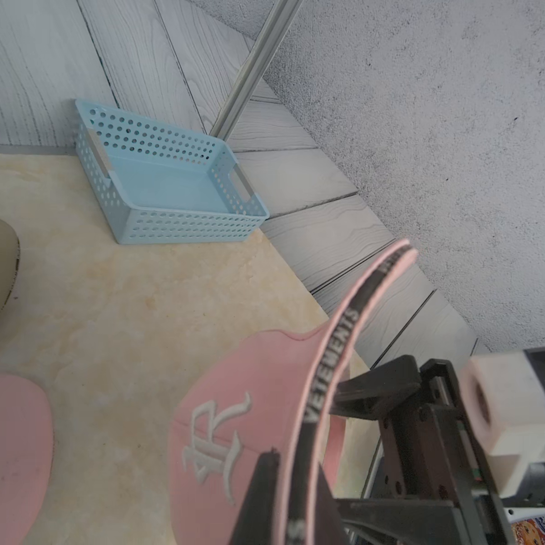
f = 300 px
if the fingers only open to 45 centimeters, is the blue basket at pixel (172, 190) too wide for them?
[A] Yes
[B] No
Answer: B
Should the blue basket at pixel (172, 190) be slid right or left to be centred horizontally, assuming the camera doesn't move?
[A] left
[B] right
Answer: B
